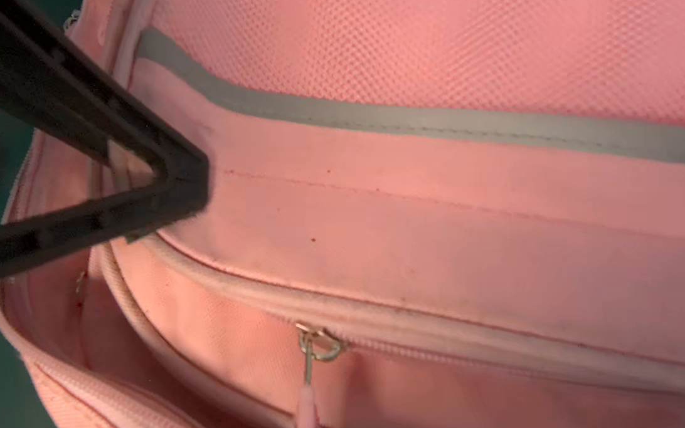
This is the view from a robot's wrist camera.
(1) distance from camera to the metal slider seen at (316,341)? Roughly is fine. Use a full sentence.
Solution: The distance between the camera and the metal slider seen at (316,341) comes out to 120 mm.
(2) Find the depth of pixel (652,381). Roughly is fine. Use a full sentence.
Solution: The camera is separated from pixel (652,381) by 107 mm.
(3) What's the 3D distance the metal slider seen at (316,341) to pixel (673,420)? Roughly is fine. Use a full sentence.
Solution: Measured in 3D, the distance from the metal slider seen at (316,341) to pixel (673,420) is 89 mm.
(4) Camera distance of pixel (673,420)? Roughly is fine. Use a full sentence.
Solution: The distance between the camera and pixel (673,420) comes out to 111 mm.
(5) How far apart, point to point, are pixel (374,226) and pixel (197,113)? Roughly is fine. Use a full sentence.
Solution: The segment joining pixel (374,226) and pixel (197,113) has a length of 66 mm.
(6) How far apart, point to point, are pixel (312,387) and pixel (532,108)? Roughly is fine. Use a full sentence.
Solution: The Euclidean distance from pixel (312,387) to pixel (532,108) measures 93 mm.
